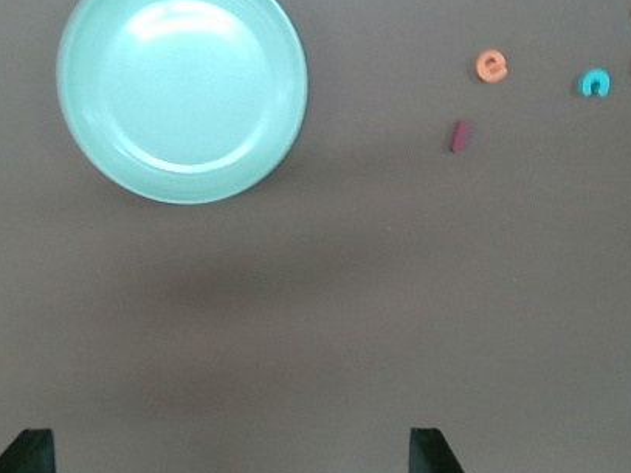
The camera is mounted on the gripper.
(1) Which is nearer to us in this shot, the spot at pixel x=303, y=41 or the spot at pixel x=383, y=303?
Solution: The spot at pixel x=303, y=41.
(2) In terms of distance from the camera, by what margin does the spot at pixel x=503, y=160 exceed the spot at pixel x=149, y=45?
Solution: 7.4 cm.
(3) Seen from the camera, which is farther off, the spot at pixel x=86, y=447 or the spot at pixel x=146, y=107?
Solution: The spot at pixel x=86, y=447.
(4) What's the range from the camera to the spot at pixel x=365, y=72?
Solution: 51.4 cm.
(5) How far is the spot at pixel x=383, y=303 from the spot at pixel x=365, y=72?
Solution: 21.6 cm.
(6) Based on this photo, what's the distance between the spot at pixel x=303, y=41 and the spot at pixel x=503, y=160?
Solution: 21.0 cm.
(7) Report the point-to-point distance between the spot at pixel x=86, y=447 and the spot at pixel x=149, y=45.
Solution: 39.4 cm.
